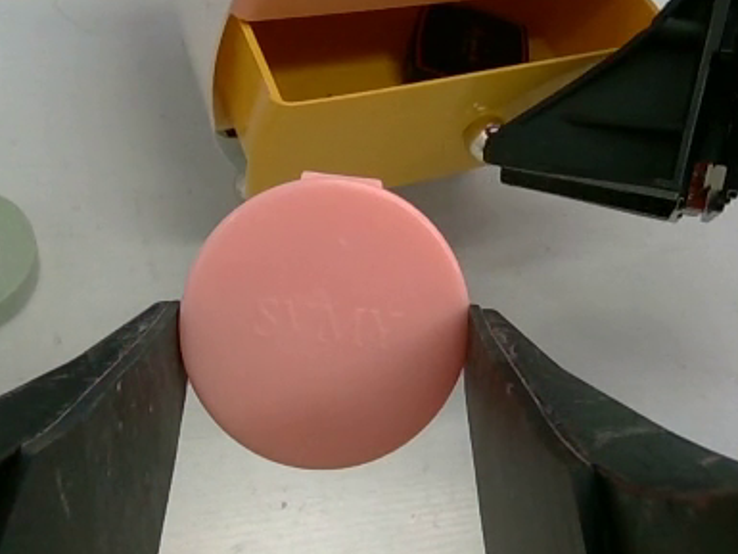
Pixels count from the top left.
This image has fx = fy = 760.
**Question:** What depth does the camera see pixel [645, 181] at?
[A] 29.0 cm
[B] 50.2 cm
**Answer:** [A] 29.0 cm

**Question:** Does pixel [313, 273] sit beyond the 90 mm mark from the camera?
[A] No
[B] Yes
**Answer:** [B] Yes

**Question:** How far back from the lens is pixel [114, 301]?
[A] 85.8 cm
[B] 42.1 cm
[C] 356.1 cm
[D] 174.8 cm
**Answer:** [B] 42.1 cm

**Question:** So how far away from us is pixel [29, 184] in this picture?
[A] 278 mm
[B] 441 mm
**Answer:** [B] 441 mm

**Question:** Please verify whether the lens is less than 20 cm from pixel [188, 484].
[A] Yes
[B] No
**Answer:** [B] No

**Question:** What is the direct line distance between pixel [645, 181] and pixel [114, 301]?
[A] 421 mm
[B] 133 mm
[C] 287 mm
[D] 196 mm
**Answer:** [C] 287 mm

